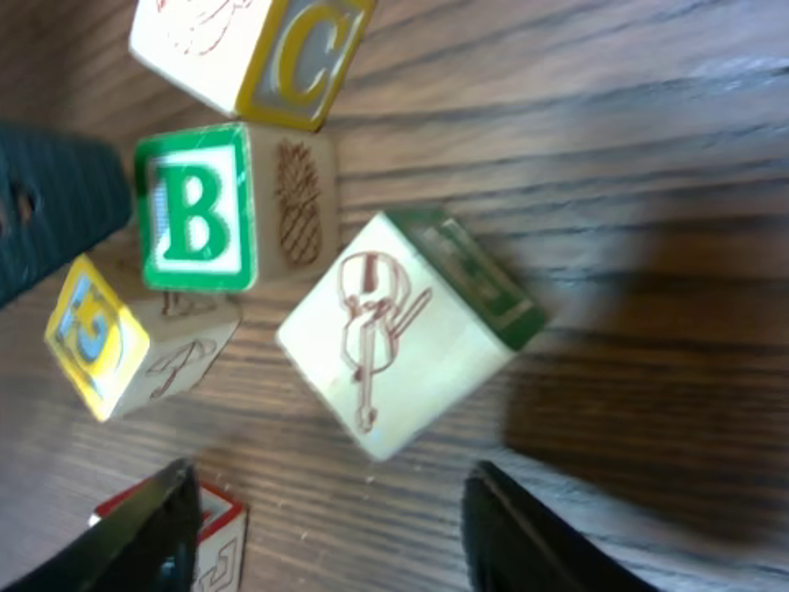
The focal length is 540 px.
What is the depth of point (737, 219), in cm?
8.2
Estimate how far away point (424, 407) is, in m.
0.082
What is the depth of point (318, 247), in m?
0.113
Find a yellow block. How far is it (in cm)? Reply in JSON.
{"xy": [97, 339], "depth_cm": 12.0}
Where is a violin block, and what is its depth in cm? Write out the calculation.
Position in the image: (416, 319)
Opposite edges: (338, 258), (466, 395)
Span in the image = sqrt((466 - 338)**2 + (395 - 258)**2) = 187 px
Physical span ~ 2.9 cm
Distance from the camera = focal length * physical span / span in the image = 540 * 2.9 / 187 = 8.4 cm
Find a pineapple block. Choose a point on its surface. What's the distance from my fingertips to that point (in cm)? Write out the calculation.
Where the fingertips would meet: pixel (328, 489), depth ~ 9.5 cm
Pineapple block: pixel (237, 180), depth ~ 9.5 cm
Ahead = object depth - fingertip depth = 9.5 - 9.5 = 0.0 cm
Right of the fingertips ~ -1.6 cm
Down from the fingertips ~ -5.5 cm
Straight-line distance = sqrt(ahead**2 + right**2 + down**2) = sqrt(0.0**2 + (-1.6)**2 + (-5.5)**2) = 5.7 cm
